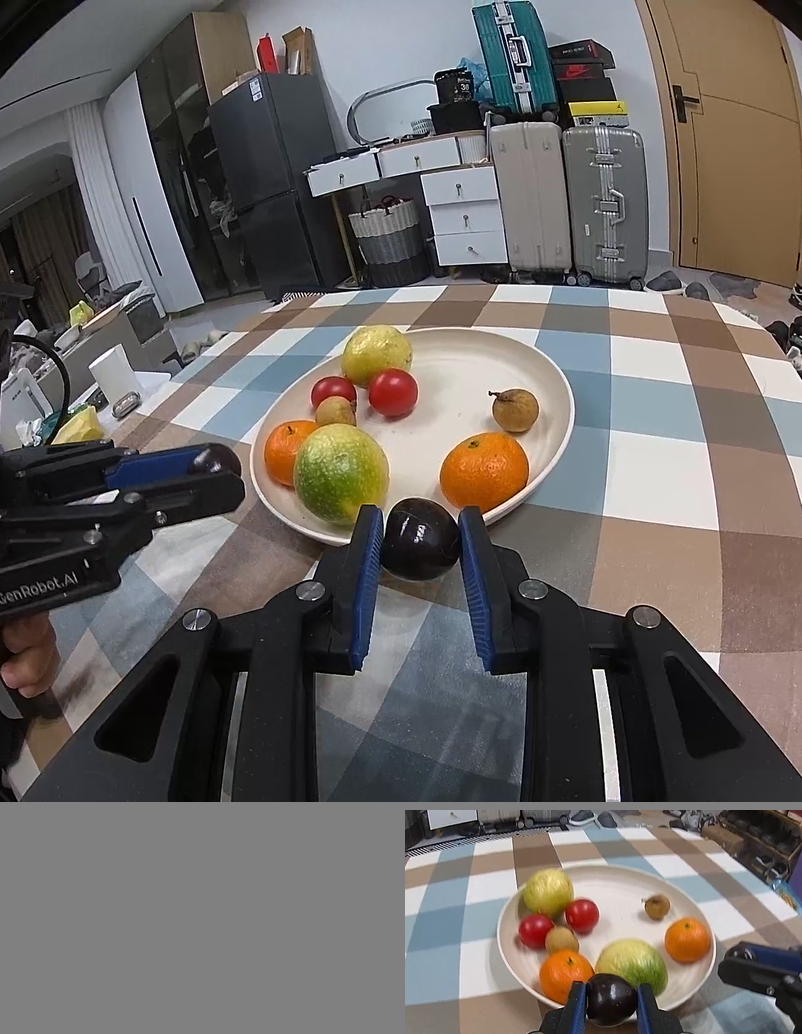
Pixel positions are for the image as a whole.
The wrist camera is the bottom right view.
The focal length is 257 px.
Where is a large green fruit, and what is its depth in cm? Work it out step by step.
Location: (633, 964)
Endpoints: (602, 950), (668, 976)
Size in pixels = √((668 - 602)² + (976 - 950)²) = 71 px
Real size ≈ 5.5 cm
Distance = focal length · real size / size in pixels = 257 · 5.5 / 71 = 19.9 cm
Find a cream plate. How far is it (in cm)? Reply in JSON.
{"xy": [619, 883], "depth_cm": 32.4}
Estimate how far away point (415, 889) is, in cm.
30.6
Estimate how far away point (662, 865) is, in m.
0.418
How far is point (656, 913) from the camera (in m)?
0.290
